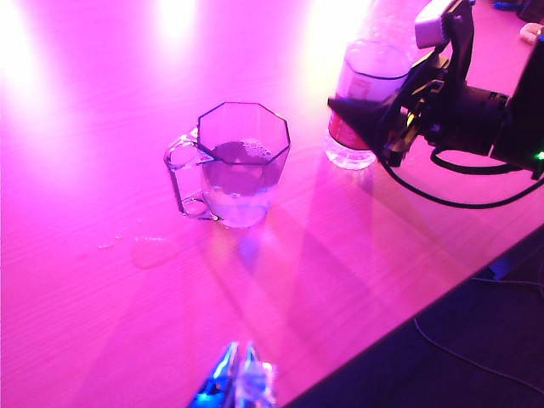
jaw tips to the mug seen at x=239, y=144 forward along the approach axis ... 0.290 meters.
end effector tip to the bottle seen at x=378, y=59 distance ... 0.336 meters.
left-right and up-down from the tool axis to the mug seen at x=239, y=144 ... 0.032 meters left; 0.050 meters down.
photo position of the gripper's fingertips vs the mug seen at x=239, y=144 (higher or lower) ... Lower.
